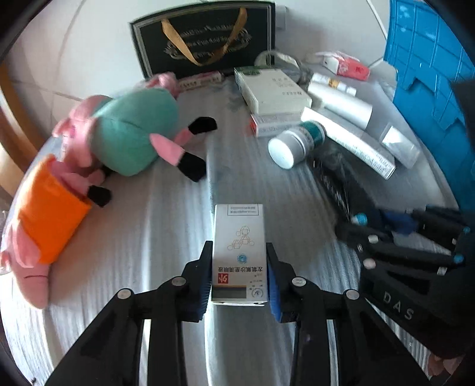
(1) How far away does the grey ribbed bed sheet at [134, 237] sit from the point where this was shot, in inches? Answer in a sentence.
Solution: The z-distance from the camera to the grey ribbed bed sheet at [134, 237] is 5.7 in.
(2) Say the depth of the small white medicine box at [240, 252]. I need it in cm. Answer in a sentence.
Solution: From the lens, the small white medicine box at [240, 252] is about 9.9 cm away.
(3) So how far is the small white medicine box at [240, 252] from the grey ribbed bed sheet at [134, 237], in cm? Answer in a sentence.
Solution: The Euclidean distance from the small white medicine box at [240, 252] to the grey ribbed bed sheet at [134, 237] measures 10.6 cm.
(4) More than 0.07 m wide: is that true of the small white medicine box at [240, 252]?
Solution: no
